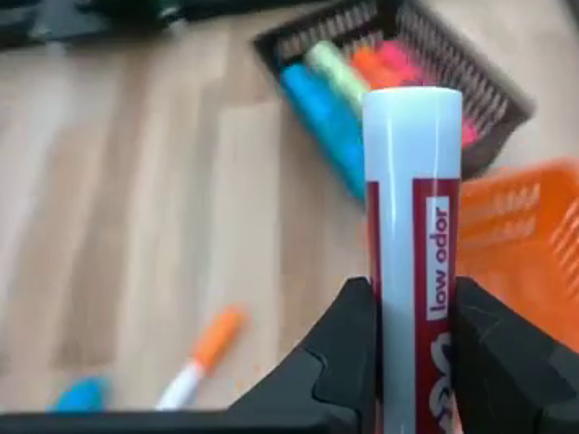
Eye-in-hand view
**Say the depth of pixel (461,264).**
~288 millimetres

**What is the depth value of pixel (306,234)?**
~326 millimetres

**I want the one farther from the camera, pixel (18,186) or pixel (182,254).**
Pixel (18,186)

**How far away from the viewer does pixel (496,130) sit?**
~274 millimetres

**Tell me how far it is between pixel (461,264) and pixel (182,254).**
~169 millimetres

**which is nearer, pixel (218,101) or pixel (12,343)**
Pixel (12,343)

